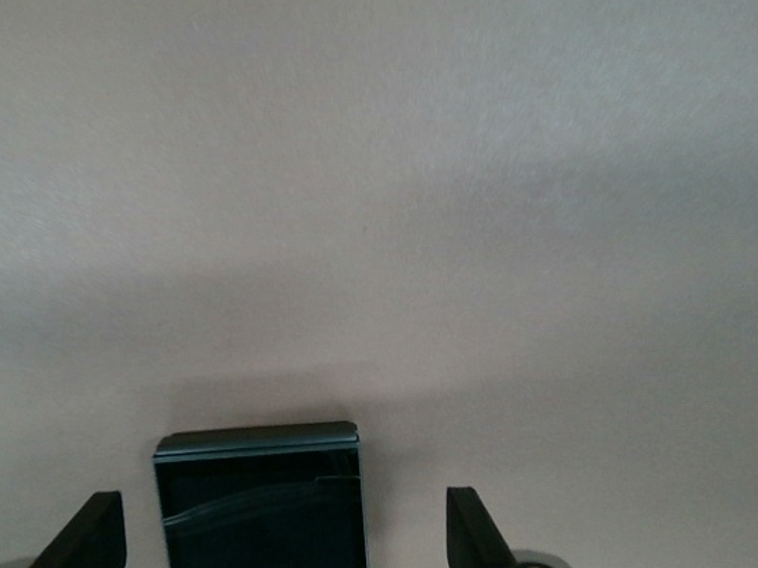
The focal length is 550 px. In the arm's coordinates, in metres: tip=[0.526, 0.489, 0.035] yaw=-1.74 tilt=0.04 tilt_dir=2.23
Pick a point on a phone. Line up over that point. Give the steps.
Phone: pixel (263, 531)
Going straight down, the gripper lands at: (289, 477)
Error right in the image ≈ -0.009 m
Error up in the image ≈ -0.019 m
Image right, in the arm's axes = (cos(yaw), sin(yaw)) = (cos(-1.74), sin(-1.74)) = (-0.168, -0.986)
Image up, in the arm's axes = (-sin(yaw), cos(yaw)) = (0.986, -0.168)
Move = error right × image right + error up × image up = -0.009 × (-0.168, -0.986) + (-0.019) × (0.986, -0.168) = (-0.017, 0.012) m
New position = tip + move = (0.526, 0.489) + (-0.017, 0.012) = (0.509, 0.501) m
Length of the move = √((-0.017)² + 0.012²) = 0.021 m
Lined up already (within 0.02 m)? 0.021 ≥ 0.02, so no
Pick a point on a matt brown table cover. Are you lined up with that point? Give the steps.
Matt brown table cover: pixel (318, 171)
Going straight down, the gripper lands at: (289, 477)
Error right in the image ≈ 0.010 m
Error up in the image ≈ 0.099 m
Image right, in the arm's axes = (cos(yaw), sin(yaw)) = (cos(-1.74), sin(-1.74)) = (-0.168, -0.986)
Image up, in the arm's axes = (-sin(yaw), cos(yaw)) = (0.986, -0.168)
Move = error right × image right + error up × image up = 0.010 × (-0.168, -0.986) + 0.099 × (0.986, -0.168) = (0.096, -0.026) m
New position = tip + move = (0.526, 0.489) + (0.096, -0.026) = (0.622, 0.463) m
Length of the move = √(0.096² + (-0.026)²) = 0.099 m
Lined up (within 0.02 m)? 0.099 ≥ 0.02, so no
